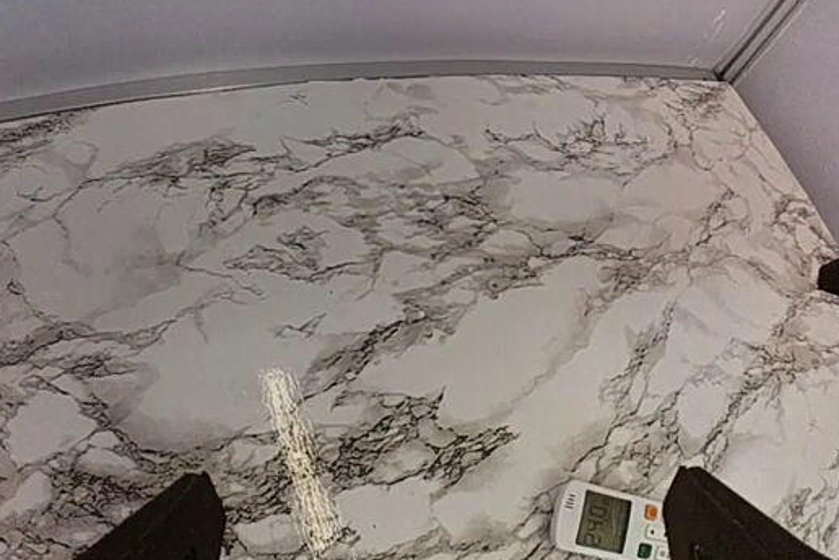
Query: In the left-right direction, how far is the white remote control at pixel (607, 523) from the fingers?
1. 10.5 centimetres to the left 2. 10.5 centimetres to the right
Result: 2. 10.5 centimetres to the right
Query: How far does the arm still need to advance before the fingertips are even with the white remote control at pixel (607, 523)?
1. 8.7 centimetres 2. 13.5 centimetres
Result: 2. 13.5 centimetres
